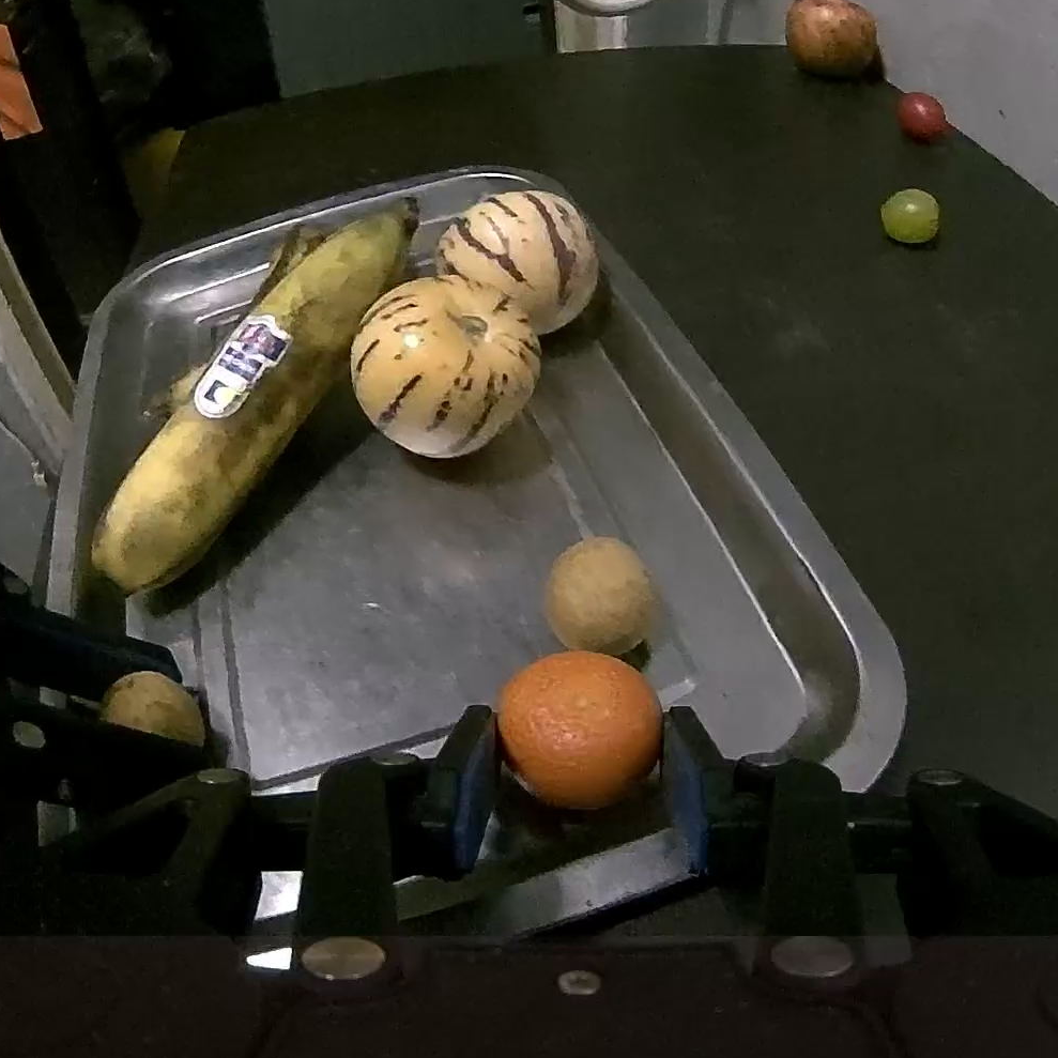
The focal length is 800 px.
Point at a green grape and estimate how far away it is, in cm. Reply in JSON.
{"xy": [910, 216], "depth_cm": 29.8}
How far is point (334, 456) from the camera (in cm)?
23.6
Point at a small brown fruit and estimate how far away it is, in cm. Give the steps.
Position in the image: (600, 596)
Edge pixels: (547, 581), (662, 613)
Apparent size = sqrt((662 - 547)**2 + (613 - 581)**2) = 119 px
Actual size ~ 2.7 cm
Distance = focal length * actual size / apparent size = 800 * 2.7 / 119 = 18.2 cm
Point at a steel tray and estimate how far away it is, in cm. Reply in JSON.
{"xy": [796, 580], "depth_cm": 19.0}
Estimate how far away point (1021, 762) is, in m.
0.167
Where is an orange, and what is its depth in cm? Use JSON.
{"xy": [579, 730], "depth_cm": 13.3}
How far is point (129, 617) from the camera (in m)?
0.198
